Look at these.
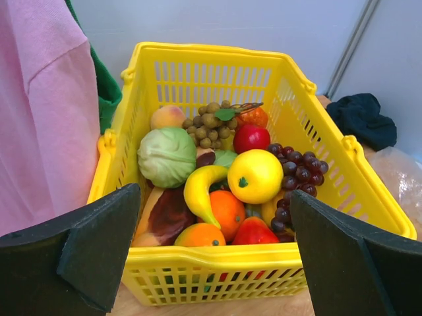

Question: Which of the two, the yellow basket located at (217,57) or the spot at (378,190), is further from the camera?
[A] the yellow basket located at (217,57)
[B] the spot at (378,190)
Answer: A

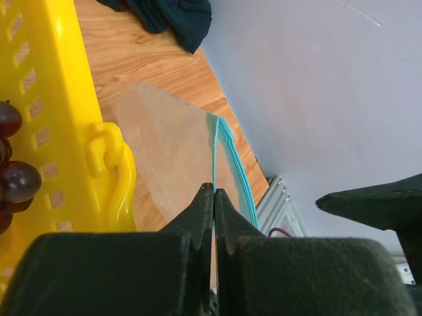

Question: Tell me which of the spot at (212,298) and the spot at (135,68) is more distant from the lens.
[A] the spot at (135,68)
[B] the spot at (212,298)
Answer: A

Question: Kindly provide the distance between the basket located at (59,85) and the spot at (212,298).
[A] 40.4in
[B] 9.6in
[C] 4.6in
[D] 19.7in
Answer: C

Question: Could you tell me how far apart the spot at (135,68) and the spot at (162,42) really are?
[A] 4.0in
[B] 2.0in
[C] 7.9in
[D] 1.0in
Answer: A

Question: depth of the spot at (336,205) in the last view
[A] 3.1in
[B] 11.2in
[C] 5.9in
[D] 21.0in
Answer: C

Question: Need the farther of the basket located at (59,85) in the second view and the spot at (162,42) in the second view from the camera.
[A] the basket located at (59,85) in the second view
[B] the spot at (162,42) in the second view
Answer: B

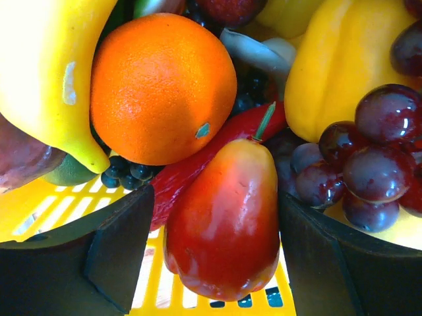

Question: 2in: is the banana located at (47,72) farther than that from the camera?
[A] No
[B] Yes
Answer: B

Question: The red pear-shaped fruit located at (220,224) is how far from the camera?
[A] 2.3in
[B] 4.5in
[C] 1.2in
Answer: B

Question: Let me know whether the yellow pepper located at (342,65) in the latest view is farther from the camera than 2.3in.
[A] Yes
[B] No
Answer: A

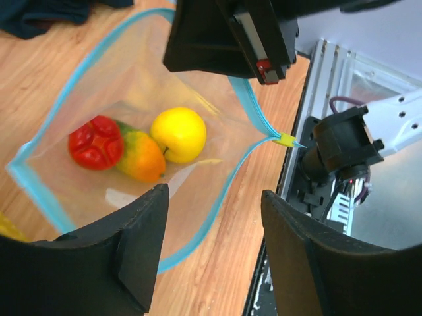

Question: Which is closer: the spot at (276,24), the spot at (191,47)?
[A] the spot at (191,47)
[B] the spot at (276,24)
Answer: B

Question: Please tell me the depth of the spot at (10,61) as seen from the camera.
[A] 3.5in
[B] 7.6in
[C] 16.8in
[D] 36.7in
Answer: C

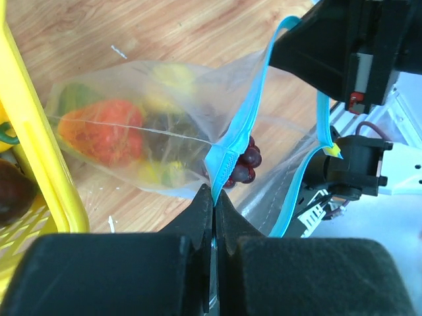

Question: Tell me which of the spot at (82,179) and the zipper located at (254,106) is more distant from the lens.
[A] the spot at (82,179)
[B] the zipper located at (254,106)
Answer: A

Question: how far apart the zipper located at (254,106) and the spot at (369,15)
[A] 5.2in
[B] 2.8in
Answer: B

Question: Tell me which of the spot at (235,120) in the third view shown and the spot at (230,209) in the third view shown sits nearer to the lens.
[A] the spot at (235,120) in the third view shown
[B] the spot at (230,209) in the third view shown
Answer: B

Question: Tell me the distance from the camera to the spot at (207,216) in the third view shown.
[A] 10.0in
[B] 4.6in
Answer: B

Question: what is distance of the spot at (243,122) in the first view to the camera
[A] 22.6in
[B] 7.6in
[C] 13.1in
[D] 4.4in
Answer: A

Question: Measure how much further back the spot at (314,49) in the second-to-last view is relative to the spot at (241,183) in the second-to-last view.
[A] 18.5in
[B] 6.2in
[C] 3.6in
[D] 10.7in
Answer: B

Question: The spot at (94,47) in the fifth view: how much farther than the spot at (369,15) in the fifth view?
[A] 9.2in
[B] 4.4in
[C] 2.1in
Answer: A

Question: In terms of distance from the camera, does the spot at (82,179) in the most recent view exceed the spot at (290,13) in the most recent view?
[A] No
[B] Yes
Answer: A

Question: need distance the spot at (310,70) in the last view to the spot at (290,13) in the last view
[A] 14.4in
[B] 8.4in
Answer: A

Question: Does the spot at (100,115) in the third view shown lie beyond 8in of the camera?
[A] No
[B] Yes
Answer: A

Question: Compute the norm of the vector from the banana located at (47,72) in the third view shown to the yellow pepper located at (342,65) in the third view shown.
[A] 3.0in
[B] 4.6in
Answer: B

